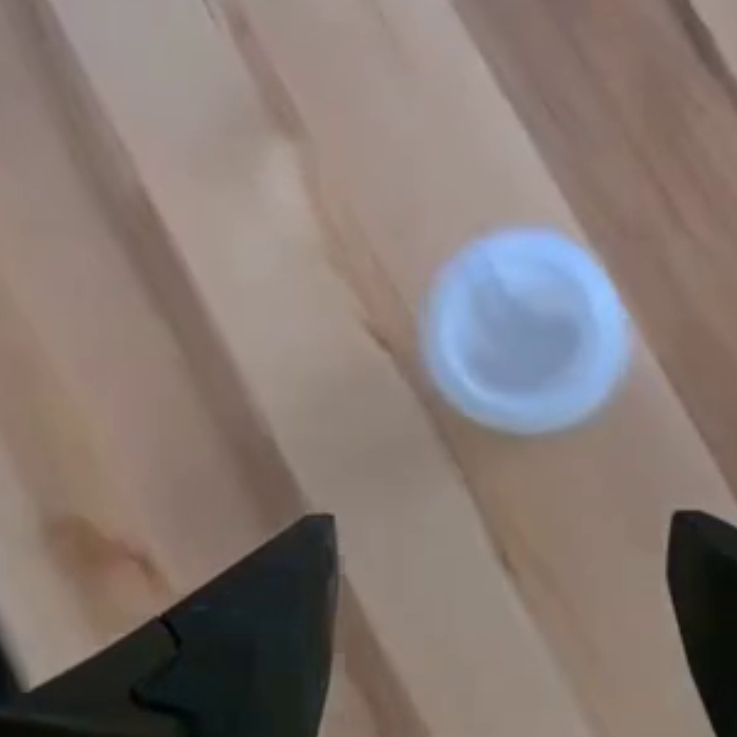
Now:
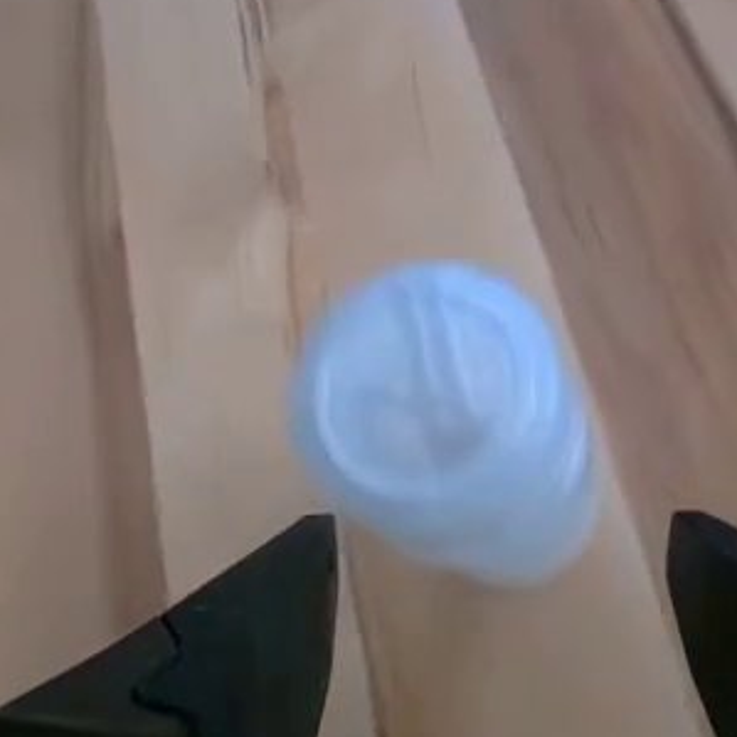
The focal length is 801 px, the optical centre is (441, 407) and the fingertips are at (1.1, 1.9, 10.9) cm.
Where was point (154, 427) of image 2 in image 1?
[244, 372]
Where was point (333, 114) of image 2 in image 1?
[307, 42]
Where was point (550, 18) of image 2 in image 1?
out of view
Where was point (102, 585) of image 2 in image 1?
[247, 512]
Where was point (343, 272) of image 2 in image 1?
[363, 191]
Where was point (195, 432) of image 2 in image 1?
[282, 368]
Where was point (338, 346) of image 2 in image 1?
[456, 314]
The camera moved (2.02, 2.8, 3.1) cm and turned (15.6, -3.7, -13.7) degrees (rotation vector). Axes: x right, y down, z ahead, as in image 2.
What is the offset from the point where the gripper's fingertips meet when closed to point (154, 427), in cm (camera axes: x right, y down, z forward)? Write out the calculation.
In image 1: (244, 372)
Lens distortion: small
Without the rotation = (244, 372) rotated by (-15.6, 3.7, 13.7) degrees = (283, 550)
Shift in x = 283 − 154 = 129 px
Pixels from centre = 283 − 441 = -158 px
Depth = (focal length × move right − pixels from centre × move ahead) ÷ shift = (801 × 2.02 − (-158) × 3.1) ÷ 129 = (1618.02 − (-489.8)) ÷ 129 = 2107.82 ÷ 129 = 16.3 cm
Right of the camera = (x − centre x) × depth ÷ focal length = (154 − 441) × 16.3 ÷ 801 = -5.8 cm
Down from the camera = (y − centre y) × depth ÷ focal length = (427 − 407) × 16.3 ÷ 801 = 0.4 cm
Offset = (right, down, depth) − fingertips = (-5.8, 0.4, 16.3) − (1.1, 1.9, 10.9) = (-6.9, -1.5, 5.4) cm
Is that point where the fingertips would close? no
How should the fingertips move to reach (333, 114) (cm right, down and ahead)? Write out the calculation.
In image 1: (307, 42)
Lens distortion: small
Without the rotation = (307, 42) rotated by (-15.6, 3.7, 13.7) degrees = (426, 268)
Shift in y = 268 − 114 = 154 px
Pixels from centre = 268 − 407 = -139 px
Depth = (focal length × move down − pixels from centre × move ahead) ÷ shift = (801 × 2.8 − (-139) × 3.1) ÷ 154 = (2242.8 − (-430.9)) ÷ 154 = 2673.7 ÷ 154 = 17.4 cm
Right of the camera = (x − centre x) × depth ÷ focal length = (333 − 441) × 17.4 ÷ 801 = -2.3 cm
Down from the camera = (y − centre y) × depth ÷ focal length = (114 − 407) × 17.4 ÷ 801 = -6.4 cm
Offset = (right, down, depth) − fingertips = (-2.3, -6.4, 17.4) − (1.1, 1.9, 10.9) = (-3.4, -8.3, 6.5) cm
Is that point where the fingertips would close? no
